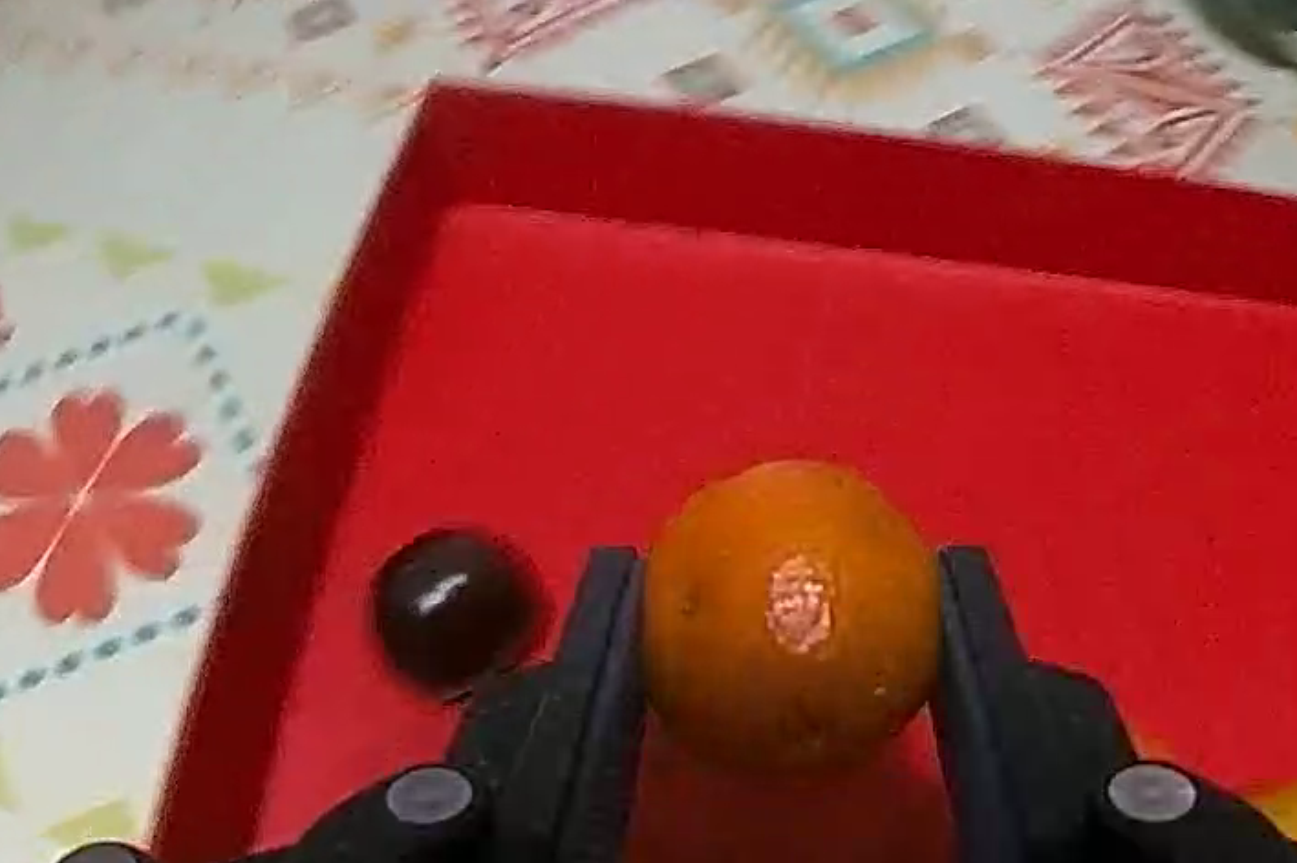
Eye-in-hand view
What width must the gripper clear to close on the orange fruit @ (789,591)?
about 2.7 centimeters
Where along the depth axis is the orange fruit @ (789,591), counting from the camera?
about 9.5 centimeters
